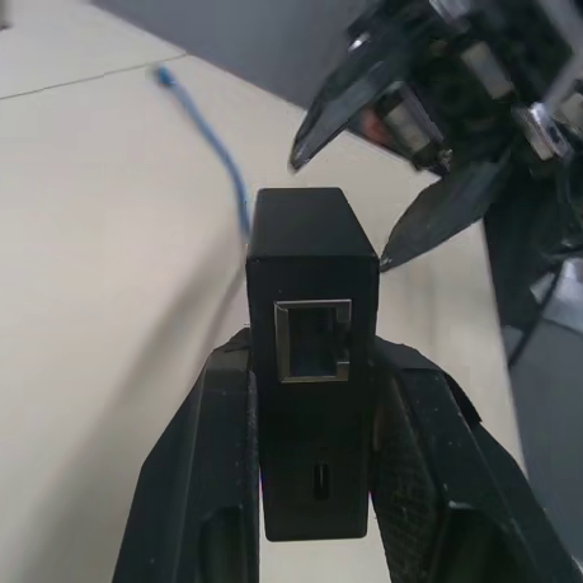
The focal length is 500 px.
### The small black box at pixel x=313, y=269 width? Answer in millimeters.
19 millimeters

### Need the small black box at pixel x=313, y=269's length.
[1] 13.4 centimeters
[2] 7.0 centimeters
2

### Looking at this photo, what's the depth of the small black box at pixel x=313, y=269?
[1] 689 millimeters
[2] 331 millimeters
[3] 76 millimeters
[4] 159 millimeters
3

